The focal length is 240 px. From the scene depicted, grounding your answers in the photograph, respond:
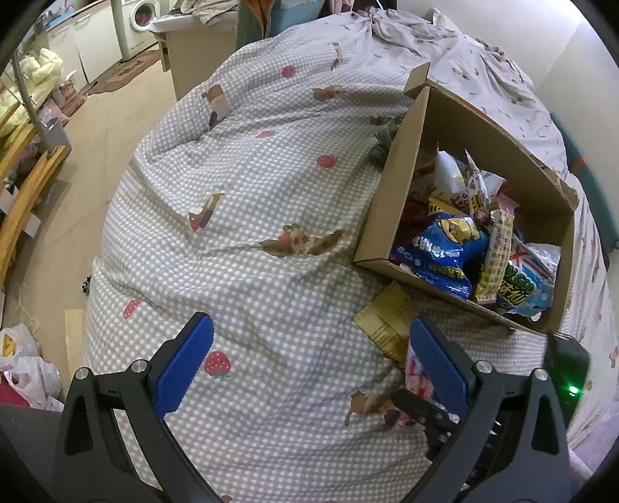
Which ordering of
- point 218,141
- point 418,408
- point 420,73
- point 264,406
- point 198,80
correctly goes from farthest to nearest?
point 198,80 → point 218,141 → point 420,73 → point 264,406 → point 418,408

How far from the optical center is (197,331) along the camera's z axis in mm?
90

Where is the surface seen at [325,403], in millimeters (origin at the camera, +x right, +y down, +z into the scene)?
(13, 133, 173)

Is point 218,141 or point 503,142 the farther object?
point 218,141

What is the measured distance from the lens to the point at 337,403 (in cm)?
17.5

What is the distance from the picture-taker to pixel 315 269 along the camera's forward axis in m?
0.216

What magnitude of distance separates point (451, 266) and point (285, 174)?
0.623 ft

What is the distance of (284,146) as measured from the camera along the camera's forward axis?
0.899 feet

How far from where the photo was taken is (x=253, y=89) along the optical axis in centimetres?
28.3

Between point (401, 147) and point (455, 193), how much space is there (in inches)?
2.67

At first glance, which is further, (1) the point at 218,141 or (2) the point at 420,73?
(1) the point at 218,141

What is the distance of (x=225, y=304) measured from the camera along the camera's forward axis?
0.602 feet

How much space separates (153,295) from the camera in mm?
173

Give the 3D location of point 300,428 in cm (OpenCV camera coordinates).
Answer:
(-0.9, 15.4, 16.1)

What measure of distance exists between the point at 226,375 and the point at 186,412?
0.053 m

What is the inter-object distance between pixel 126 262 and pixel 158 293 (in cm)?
5.4

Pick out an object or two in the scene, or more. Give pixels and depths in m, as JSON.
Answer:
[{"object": "quilt", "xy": [252, 231], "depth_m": 0.226}, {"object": "pink pouch", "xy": [416, 377], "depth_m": 0.179}, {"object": "yellow packet", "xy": [387, 321], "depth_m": 0.211}, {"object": "blue bag", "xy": [441, 252], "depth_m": 0.151}]

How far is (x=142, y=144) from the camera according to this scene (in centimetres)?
23.9
